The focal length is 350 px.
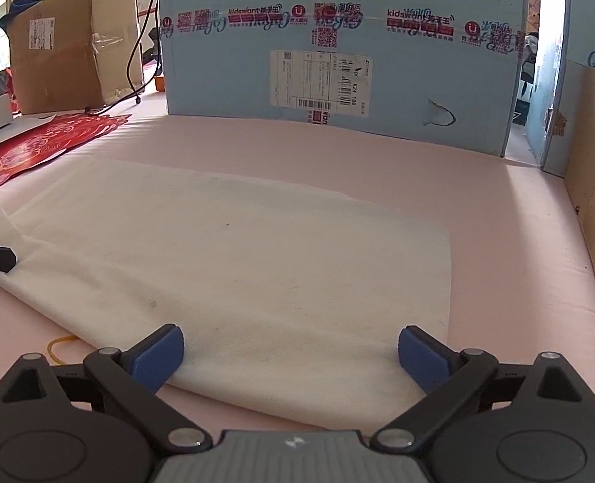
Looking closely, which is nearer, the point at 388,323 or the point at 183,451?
the point at 183,451

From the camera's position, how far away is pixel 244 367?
144 millimetres

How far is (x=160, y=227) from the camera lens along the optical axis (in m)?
0.235

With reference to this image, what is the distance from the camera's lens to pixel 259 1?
36.7cm

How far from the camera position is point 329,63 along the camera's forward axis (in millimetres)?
385

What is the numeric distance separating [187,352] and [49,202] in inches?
9.28

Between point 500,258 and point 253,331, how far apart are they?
0.546ft

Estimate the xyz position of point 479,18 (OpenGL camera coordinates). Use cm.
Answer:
(19.4, 23.8, -28.9)

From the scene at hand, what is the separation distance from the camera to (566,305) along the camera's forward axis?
0.566 ft

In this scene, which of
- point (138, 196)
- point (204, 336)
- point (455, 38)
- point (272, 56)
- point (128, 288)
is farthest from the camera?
point (272, 56)

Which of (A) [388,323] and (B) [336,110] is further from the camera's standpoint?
(B) [336,110]

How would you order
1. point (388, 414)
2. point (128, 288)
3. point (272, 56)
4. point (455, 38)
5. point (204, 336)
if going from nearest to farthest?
point (388, 414), point (204, 336), point (128, 288), point (455, 38), point (272, 56)

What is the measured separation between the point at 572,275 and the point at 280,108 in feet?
1.240

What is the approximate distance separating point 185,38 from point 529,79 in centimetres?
54.2

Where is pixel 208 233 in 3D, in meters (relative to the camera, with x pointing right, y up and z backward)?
(-0.059, 0.006, -0.231)

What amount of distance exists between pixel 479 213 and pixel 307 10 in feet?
0.976

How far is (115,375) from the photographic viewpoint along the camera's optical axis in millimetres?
73

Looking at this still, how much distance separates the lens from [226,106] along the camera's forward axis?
46.3 cm

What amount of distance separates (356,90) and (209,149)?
18.3 centimetres

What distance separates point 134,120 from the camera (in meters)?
0.492

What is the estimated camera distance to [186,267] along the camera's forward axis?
20.1cm

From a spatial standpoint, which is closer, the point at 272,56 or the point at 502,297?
the point at 502,297

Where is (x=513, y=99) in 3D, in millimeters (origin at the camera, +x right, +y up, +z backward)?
(240, 159, -320)
